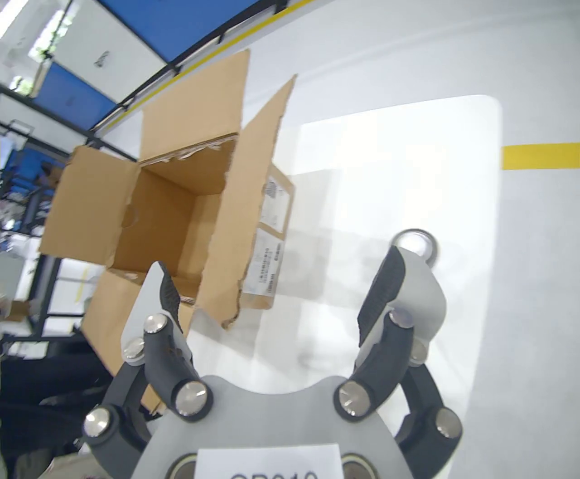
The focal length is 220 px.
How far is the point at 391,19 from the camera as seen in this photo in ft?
3.923

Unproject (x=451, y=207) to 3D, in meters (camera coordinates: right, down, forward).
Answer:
(0.215, -0.039, 0.282)

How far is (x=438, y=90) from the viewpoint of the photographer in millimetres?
955

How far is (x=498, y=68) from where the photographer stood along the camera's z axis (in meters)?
0.840

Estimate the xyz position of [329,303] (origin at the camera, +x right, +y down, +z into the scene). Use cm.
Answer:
(6.2, 10.0, 33.5)

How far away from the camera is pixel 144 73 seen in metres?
2.537

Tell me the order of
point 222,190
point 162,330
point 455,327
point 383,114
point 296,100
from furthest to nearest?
point 296,100 > point 222,190 > point 383,114 > point 455,327 > point 162,330

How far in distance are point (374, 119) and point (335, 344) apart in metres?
0.373

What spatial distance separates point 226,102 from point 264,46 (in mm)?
2021

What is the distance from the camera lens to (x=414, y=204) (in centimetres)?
30.6

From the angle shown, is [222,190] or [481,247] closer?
[481,247]

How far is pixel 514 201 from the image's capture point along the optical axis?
672 millimetres

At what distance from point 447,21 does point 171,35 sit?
99.19 inches

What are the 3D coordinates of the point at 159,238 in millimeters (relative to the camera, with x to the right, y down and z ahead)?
(-298, 3, 498)

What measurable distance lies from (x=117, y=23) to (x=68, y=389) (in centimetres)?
312.5

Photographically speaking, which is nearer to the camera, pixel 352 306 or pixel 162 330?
pixel 162 330

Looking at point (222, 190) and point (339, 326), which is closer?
point (339, 326)

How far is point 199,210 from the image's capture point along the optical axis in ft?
1.817

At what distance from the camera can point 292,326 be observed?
35.6cm

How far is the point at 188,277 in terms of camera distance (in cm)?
51.3

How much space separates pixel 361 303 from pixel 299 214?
0.595 ft

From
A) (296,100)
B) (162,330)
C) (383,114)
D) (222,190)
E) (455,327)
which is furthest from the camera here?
(296,100)

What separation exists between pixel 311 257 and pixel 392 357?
0.990 feet
